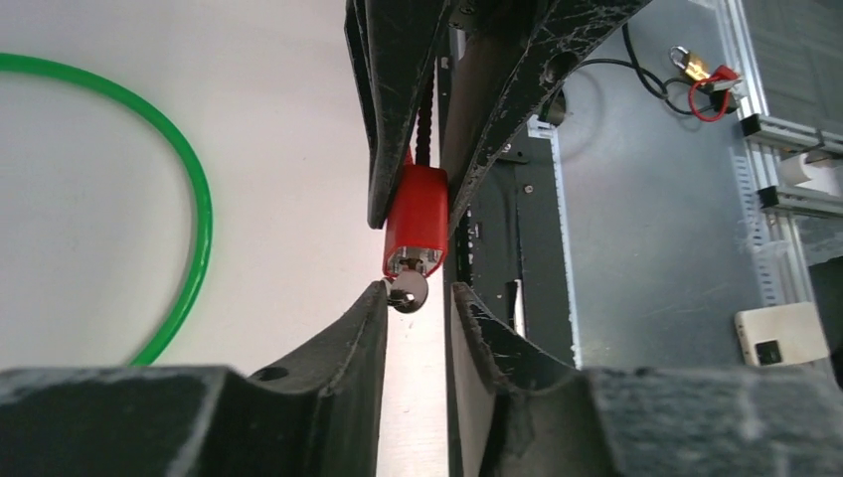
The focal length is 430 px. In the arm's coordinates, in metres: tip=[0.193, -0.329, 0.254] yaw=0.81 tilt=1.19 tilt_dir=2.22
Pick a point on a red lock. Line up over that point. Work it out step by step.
Red lock: pixel (417, 221)
Where the gripper would land: (419, 290)
Error right in the picture ≈ -0.007 m
Error up in the picture ≈ 0.019 m
Picture right, in the arm's axes = (cos(yaw), sin(yaw)) = (cos(0.81), sin(0.81)) = (0.689, 0.724)
Picture up, in the arm's axes = (-sin(yaw), cos(yaw)) = (-0.724, 0.689)
Move = error right × picture right + error up × picture up = -0.007 × (0.689, 0.724) + 0.019 × (-0.724, 0.689) = (-0.019, 0.008) m
Goal = tip + move = (0.193, -0.329) + (-0.019, 0.008) = (0.174, -0.321) m
Length of the move = √((-0.019)² + 0.008²) = 0.021 m
Lined up already (within 0.02 m)? 0.021 ≥ 0.02, so no
